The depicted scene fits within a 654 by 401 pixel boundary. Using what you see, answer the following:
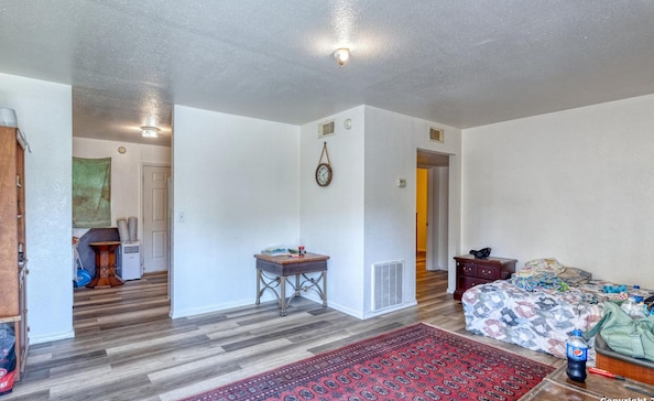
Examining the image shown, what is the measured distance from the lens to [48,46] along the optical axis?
2.62m

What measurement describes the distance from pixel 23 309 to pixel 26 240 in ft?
2.12

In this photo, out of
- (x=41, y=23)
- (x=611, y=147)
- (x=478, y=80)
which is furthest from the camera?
(x=611, y=147)

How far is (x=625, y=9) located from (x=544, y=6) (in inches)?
19.5

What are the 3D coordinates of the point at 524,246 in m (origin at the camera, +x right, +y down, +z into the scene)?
(2.61, 0.61, 4.68)

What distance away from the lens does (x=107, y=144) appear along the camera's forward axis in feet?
20.5

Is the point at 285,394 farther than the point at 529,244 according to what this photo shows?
No

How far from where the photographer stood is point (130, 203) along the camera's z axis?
6473 mm

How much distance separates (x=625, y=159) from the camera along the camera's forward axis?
387 cm

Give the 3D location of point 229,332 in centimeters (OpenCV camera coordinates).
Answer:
(-102, 137, 366)

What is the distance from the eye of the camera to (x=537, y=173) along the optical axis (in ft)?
15.0

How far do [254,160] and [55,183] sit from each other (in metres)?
2.19

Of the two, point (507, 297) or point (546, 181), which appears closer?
point (507, 297)

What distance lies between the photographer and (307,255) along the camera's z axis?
472 centimetres

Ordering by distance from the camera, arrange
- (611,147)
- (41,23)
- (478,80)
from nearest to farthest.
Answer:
1. (41,23)
2. (478,80)
3. (611,147)

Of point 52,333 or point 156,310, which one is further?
point 156,310

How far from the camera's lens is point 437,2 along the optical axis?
205 cm

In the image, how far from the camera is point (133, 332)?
3611 millimetres

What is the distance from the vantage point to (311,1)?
2046mm

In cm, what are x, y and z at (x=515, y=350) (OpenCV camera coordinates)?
(170, 136, 319)

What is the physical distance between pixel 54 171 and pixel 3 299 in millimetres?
1390

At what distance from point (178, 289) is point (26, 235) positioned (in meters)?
1.56

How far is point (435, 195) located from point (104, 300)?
6281 millimetres
